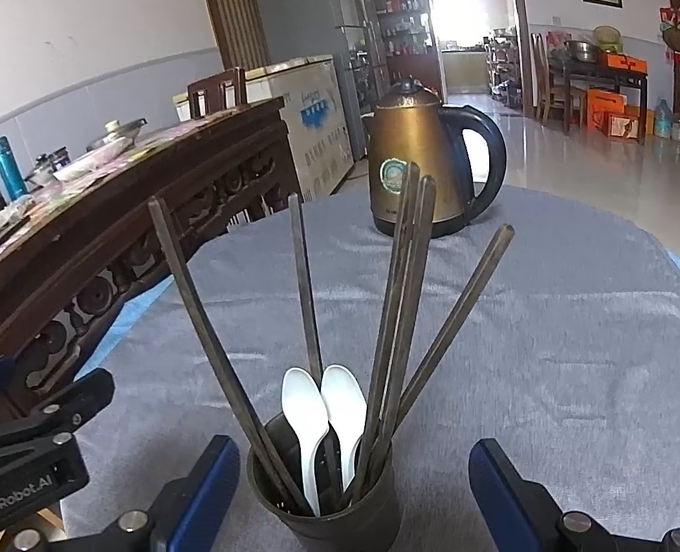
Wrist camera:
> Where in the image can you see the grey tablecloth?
x=570, y=333
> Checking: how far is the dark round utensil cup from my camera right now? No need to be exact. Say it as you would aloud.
Seventeen centimetres
